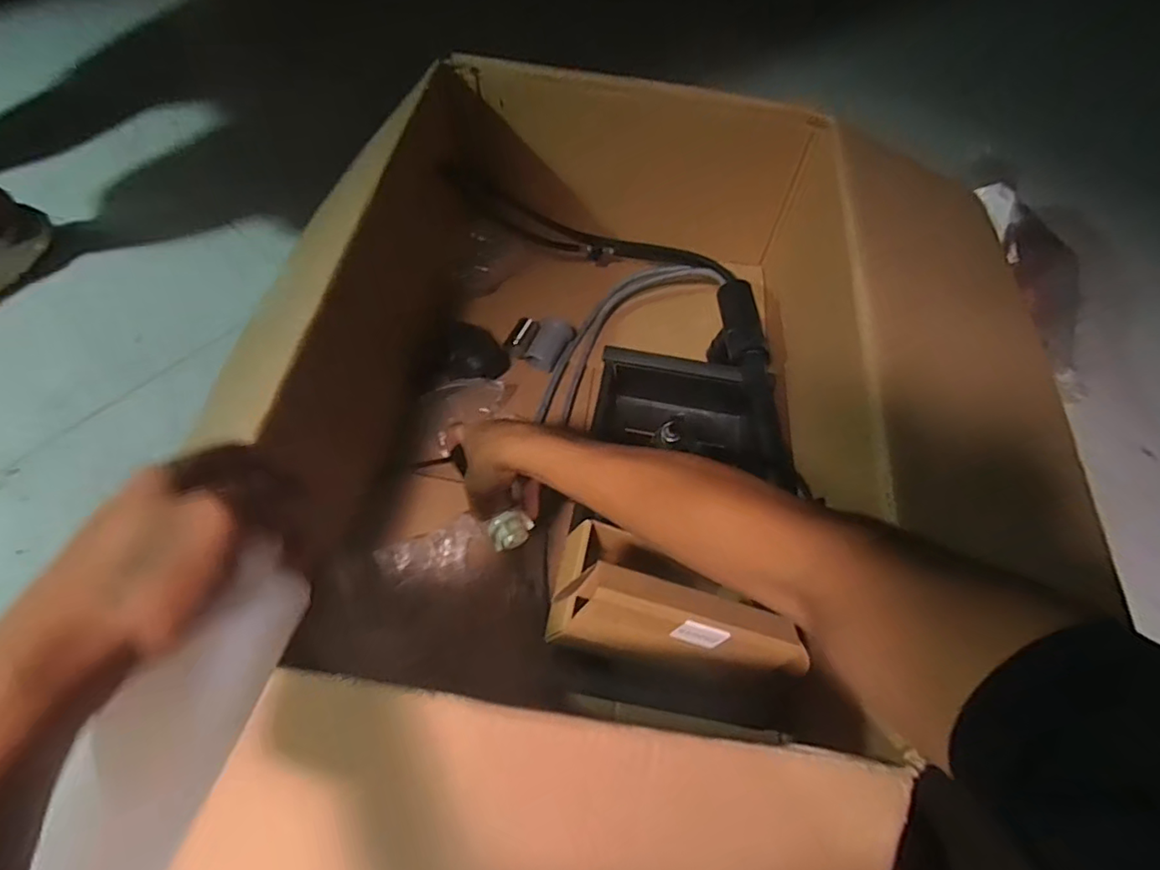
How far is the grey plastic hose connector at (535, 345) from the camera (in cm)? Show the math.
Opposite edges: (560, 320), (530, 365)
Actual span ≈ 6.9 cm
Apparent span = sqrt((560 - 530)^2 + (365 - 320)^2) = 54 px
Focal length ≈ 590 px
Depth = focal length * actual span / apparent span = 590 * 6.9 / 54 = 75.4 cm
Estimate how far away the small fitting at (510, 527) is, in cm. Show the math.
Opposite edges: (491, 540), (532, 520)
Actual span ≈ 4.4 cm
Apparent span = sqrt((532 - 491)^2 + (540 - 520)^2) = 46 px
Depth = focal length * actual span / apparent span = 590 * 4.4 / 46 = 56.4 cm
